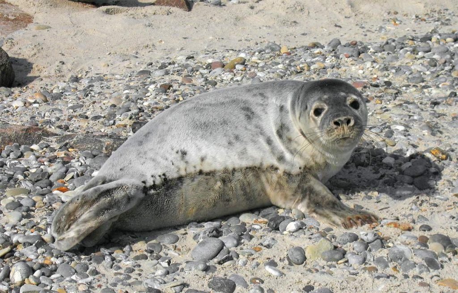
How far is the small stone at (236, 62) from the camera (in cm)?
707.8
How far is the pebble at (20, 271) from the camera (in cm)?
354.5
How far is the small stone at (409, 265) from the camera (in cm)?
350.0
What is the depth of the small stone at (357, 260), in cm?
360.0
